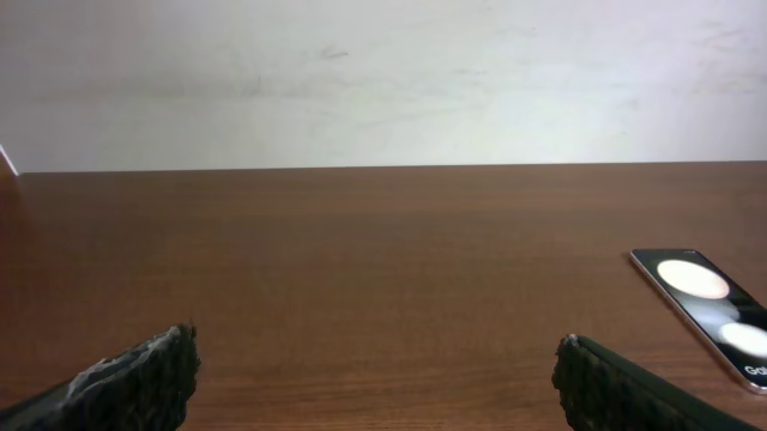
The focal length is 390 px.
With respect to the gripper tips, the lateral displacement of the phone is 30 centimetres right.
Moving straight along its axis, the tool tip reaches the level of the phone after 19 centimetres.
